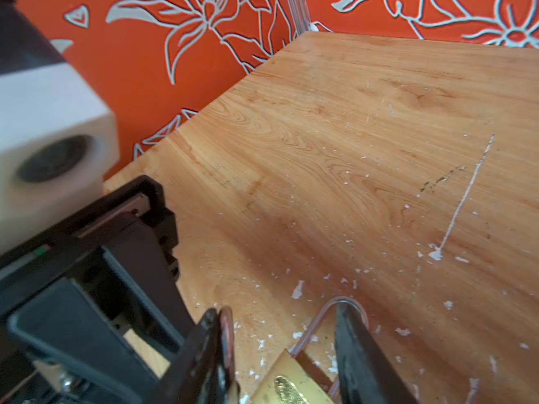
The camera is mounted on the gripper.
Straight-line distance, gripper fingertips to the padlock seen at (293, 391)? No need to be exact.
0.18 m.
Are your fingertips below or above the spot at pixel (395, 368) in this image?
Above.
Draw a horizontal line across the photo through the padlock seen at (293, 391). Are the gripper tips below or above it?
Above.
